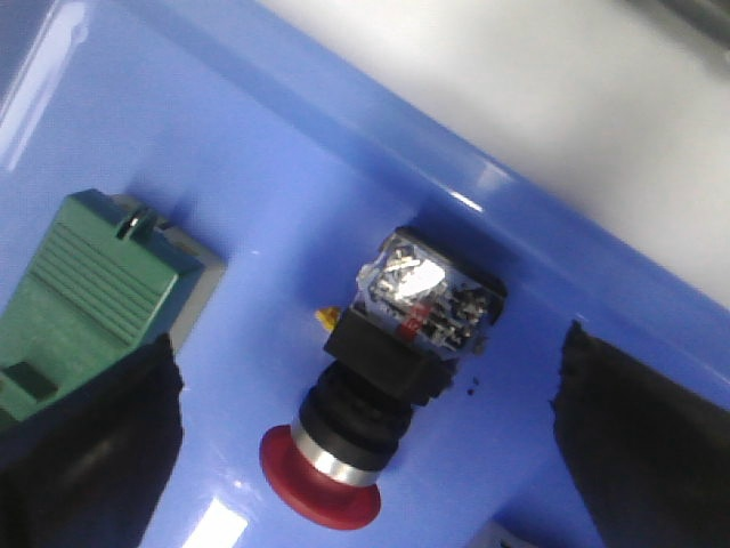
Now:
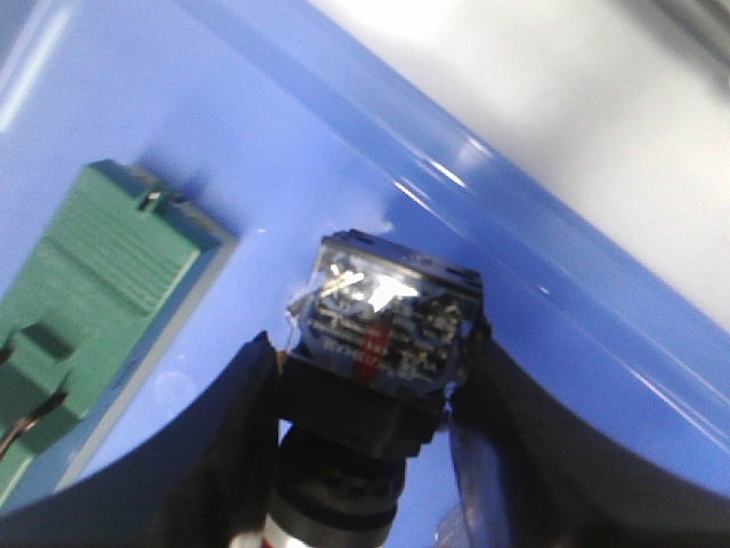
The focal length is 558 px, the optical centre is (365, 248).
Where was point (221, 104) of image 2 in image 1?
[206, 128]
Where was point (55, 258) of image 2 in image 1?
[38, 292]
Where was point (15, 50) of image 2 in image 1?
[6, 91]
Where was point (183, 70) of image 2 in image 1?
[167, 97]
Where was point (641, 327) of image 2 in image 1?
[661, 333]
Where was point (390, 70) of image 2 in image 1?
[365, 73]
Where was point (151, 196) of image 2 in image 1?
[132, 223]
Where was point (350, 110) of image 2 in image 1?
[329, 119]
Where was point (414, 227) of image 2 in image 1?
hidden
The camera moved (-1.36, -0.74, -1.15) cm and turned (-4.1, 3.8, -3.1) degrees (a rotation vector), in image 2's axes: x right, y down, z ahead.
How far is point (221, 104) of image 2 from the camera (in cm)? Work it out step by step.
Same point in image 1: (206, 128)
Lens distortion: small
Corrected for the turn = (206, 128) rotated by (4.1, -3.8, 3.1) degrees = (170, 73)
Parallax in x = 170 - 221 = -51 px
Pixels from centre = 170 - 365 = -195 px
Depth = (focal length × move right - pixels from centre × move ahead) / parallax = (558 × (-1.36) - (-195) × (-1.15)) / (-51) = (-758.88 - 224.25) / (-51) = -983.13 / (-51) = 19.3 cm
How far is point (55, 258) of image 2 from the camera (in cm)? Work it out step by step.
Same point in image 1: (38, 292)
Lens distortion: small
Corrected for the turn = (38, 292) rotated by (4.1, -3.8, 3.1) degrees = (-14, 234)
Parallax in x = -14 - 55 = -69 px
Pixels from centre = -14 - 365 = -379 px
Depth = (focal length × move right - pixels from centre × move ahead) / parallax = (558 × (-1.36) - (-379) × (-1.15)) / (-69) = (-758.88 - 435.85) / (-69) = -1194.73 / (-69) = 17.3 cm
